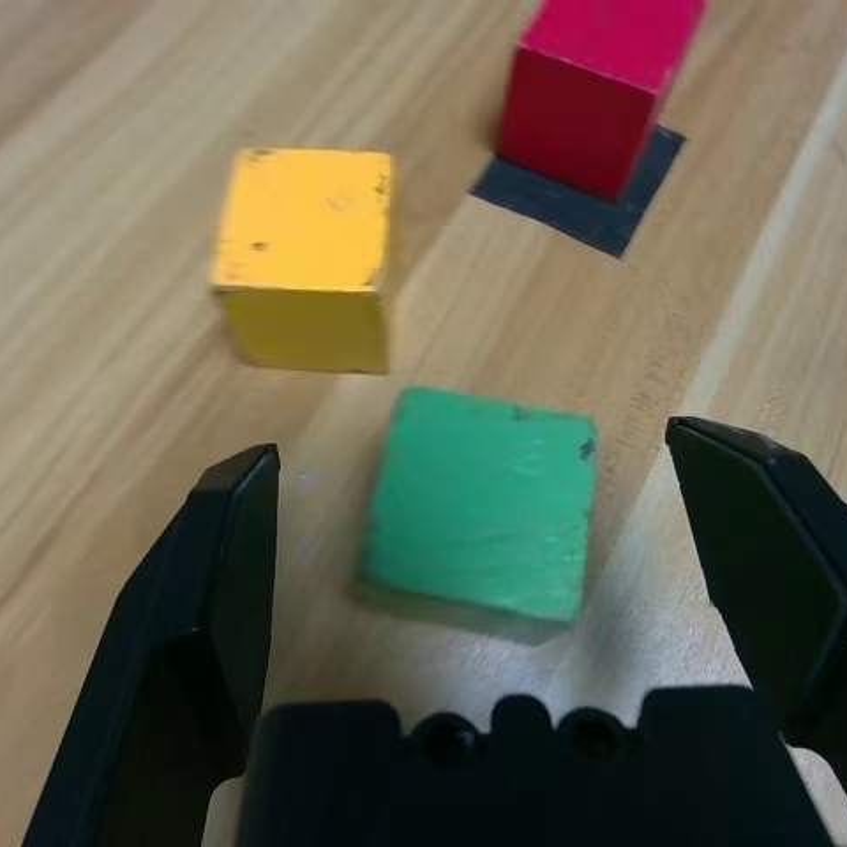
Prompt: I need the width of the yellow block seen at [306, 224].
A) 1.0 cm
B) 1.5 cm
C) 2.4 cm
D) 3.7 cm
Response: D

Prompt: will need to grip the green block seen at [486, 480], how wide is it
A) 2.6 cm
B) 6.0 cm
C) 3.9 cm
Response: C

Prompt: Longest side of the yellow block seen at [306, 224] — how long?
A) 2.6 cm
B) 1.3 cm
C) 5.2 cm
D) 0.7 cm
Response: C

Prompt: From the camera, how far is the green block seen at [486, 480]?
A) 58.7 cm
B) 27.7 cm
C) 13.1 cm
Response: C

